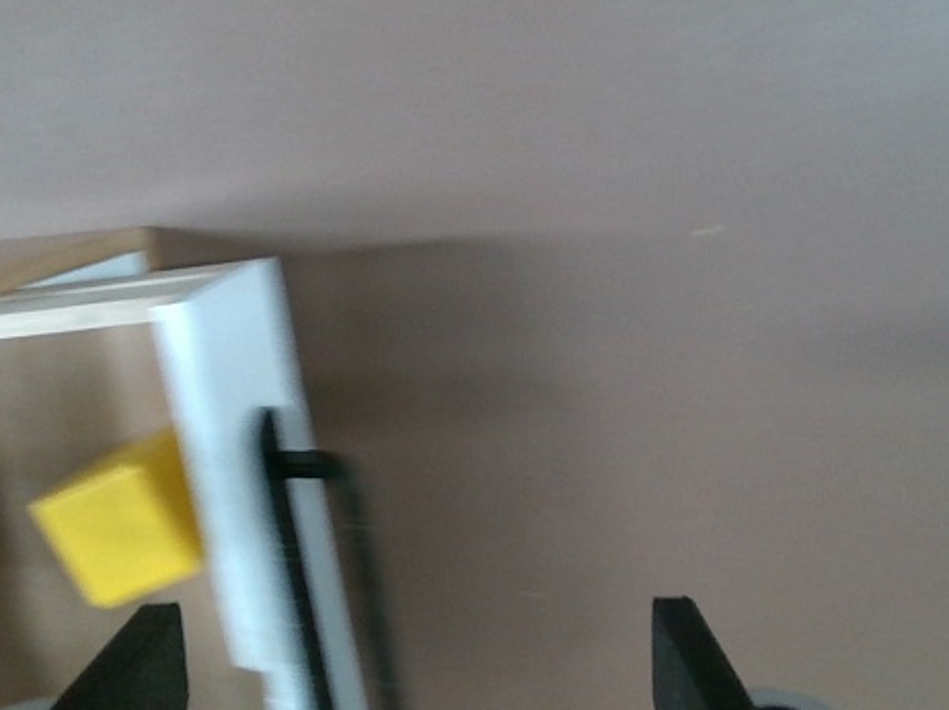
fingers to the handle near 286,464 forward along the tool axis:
5.7 inches
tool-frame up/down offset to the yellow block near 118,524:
1.5 inches down
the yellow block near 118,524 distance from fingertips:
7.8 inches
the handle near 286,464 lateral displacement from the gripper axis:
2.3 inches left
